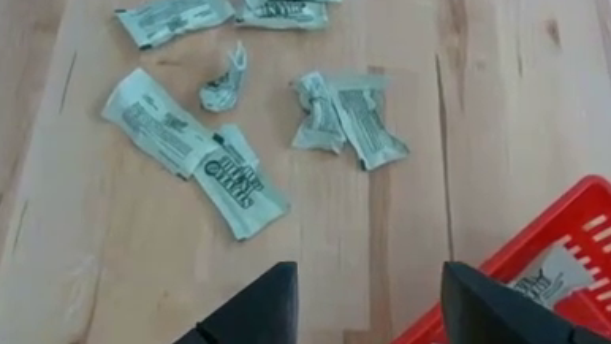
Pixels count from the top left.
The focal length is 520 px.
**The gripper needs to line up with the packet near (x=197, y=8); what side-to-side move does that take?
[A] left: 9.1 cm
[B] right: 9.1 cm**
A

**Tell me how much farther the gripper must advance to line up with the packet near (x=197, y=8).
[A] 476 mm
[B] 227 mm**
B

